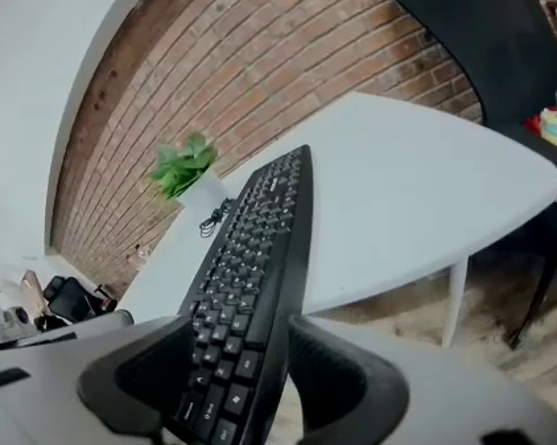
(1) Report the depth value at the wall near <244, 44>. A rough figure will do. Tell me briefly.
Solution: Roughly 473mm from the viewpoint.
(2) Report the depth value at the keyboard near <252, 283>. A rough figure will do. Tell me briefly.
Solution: Roughly 174mm from the viewpoint.
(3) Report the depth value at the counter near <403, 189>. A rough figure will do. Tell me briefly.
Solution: Roughly 178mm from the viewpoint.
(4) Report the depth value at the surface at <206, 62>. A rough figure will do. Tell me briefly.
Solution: Roughly 504mm from the viewpoint.
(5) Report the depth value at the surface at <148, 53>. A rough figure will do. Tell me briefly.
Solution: Roughly 467mm from the viewpoint.
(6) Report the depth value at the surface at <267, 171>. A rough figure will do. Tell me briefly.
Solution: Roughly 385mm from the viewpoint.
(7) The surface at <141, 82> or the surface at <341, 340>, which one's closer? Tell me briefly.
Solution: That would be the surface at <341, 340>.
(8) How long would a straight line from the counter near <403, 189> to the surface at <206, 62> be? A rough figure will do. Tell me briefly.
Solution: They're about 664mm apart.
